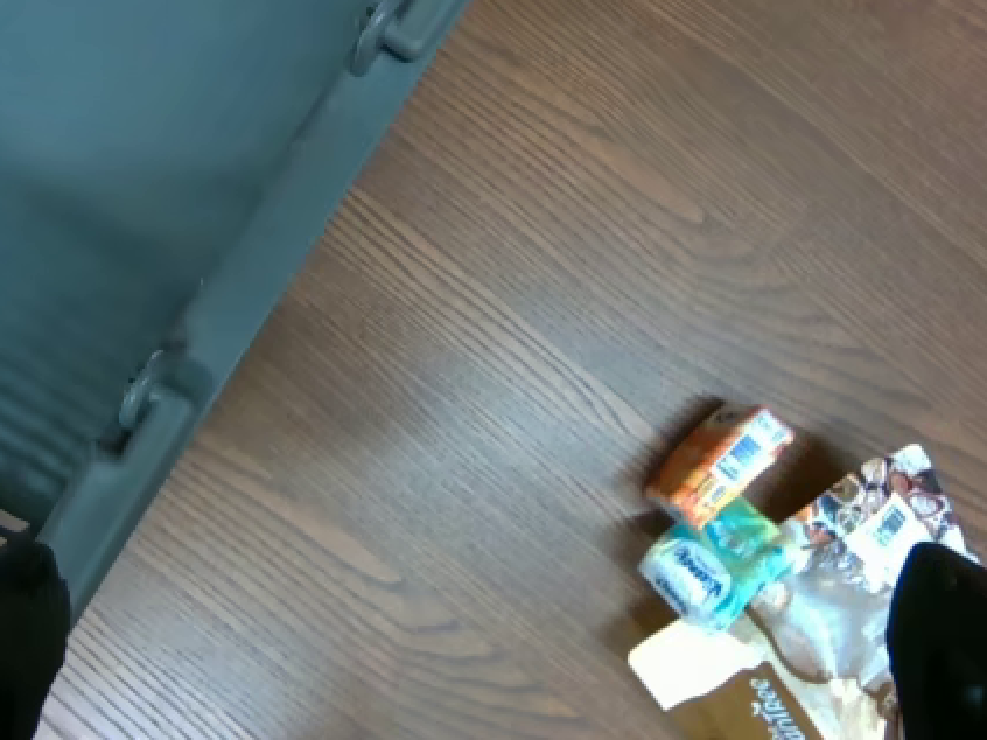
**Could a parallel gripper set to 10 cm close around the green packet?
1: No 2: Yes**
2

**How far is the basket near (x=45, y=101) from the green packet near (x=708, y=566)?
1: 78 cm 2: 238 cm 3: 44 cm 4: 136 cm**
3

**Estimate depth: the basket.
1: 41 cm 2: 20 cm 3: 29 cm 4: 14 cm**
1

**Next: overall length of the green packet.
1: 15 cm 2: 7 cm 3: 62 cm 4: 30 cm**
2

